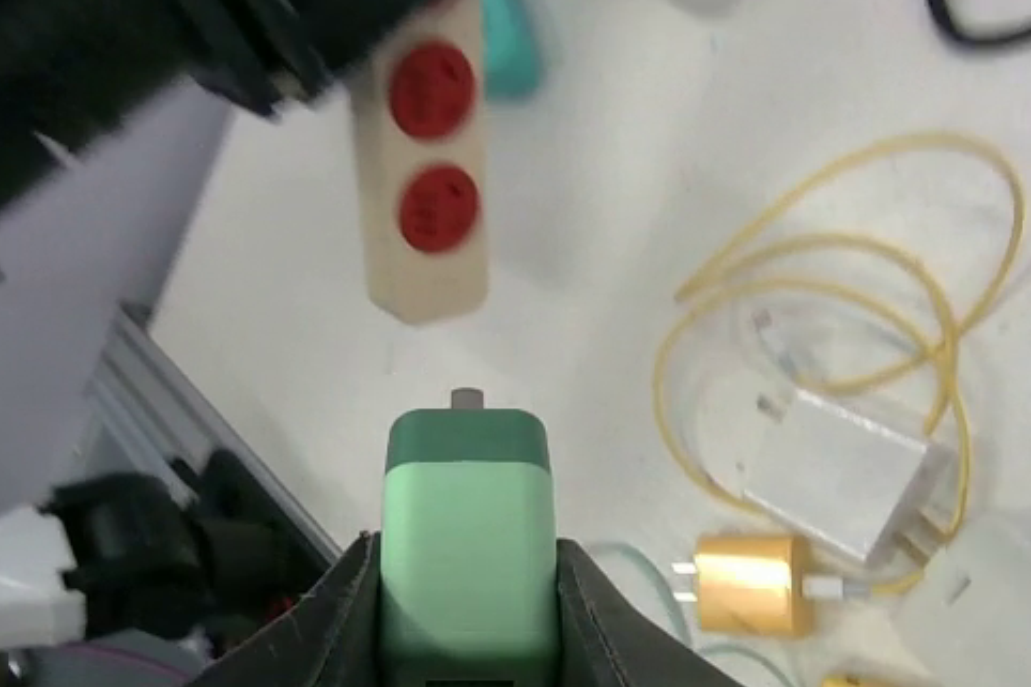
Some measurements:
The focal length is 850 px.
<question>If the gripper traveled in a straight line from the camera to each object, which trip would be longer, the beige socket strip or the green plug seen at x=469, y=516?</question>
<answer>The beige socket strip</answer>
<question>Held up at the same distance, which would hide a larger area of the wall behind it, the beige socket strip or the green plug seen at x=469, y=516?</question>
<answer>The beige socket strip</answer>
<question>Told to pick the object farther left in the photo, which should the robot choose: the white plug seen at x=1006, y=619 or the beige socket strip?</question>
<answer>The beige socket strip</answer>
<question>Suppose we store range-from-camera for the white plug seen at x=1006, y=619 and the green plug seen at x=469, y=516. Which gets the minimum of the two ranges, the green plug seen at x=469, y=516 or the white plug seen at x=1006, y=619?</question>
<answer>The green plug</answer>
<question>Which side of the beige socket strip, right or left in the camera view, faces away from the white plug seen at x=1006, y=619?</question>
<answer>Left</answer>
<question>Which word should not go in the gap of 'in real life, the green plug seen at x=469, y=516 is ___ than the beige socket strip', bigger or smaller?</question>
<answer>Bigger</answer>
